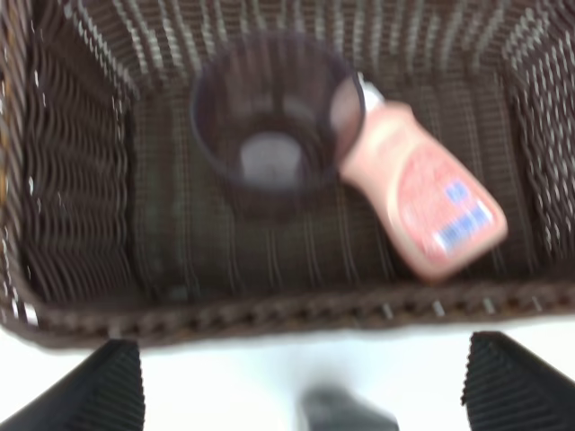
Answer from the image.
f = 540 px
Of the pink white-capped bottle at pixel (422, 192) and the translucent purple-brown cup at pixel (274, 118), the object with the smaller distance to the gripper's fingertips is the pink white-capped bottle.
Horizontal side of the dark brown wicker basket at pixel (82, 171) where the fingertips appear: right
